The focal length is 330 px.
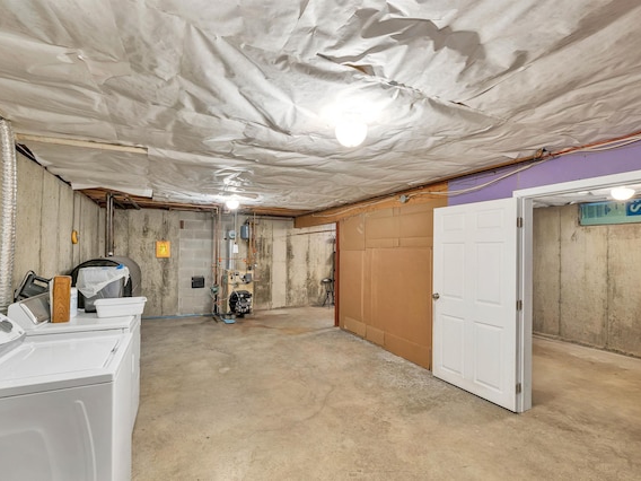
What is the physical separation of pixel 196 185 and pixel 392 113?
3.01 metres

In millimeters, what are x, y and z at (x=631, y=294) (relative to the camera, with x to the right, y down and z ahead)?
(4376, 755, 4704)

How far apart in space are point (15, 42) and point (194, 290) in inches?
243

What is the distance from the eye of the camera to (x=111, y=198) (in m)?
5.29

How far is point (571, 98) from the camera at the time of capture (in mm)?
1794

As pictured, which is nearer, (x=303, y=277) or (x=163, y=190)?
(x=163, y=190)

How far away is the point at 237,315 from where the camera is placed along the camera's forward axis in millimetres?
6874

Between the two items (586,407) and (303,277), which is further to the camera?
(303,277)

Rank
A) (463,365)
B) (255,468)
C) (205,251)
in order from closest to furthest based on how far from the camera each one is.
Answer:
(255,468) < (463,365) < (205,251)

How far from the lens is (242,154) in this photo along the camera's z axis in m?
2.83

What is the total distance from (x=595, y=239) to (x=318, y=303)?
554 centimetres

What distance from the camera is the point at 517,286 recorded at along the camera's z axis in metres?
2.98

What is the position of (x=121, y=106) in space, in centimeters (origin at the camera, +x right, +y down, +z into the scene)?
(-115, -77, 190)

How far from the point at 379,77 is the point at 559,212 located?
5.42 m

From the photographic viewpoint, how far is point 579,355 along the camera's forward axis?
15.5ft

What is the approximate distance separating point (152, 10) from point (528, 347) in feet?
11.8

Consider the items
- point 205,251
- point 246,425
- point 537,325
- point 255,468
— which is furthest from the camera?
point 205,251

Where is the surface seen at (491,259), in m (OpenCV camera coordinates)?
(1.64, 0.18, 3.19)

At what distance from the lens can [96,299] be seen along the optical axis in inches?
109

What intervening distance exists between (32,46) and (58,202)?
2.96m

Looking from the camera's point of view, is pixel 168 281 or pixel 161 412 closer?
pixel 161 412

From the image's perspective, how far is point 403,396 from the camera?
3.28 meters

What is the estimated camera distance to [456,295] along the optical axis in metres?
3.54
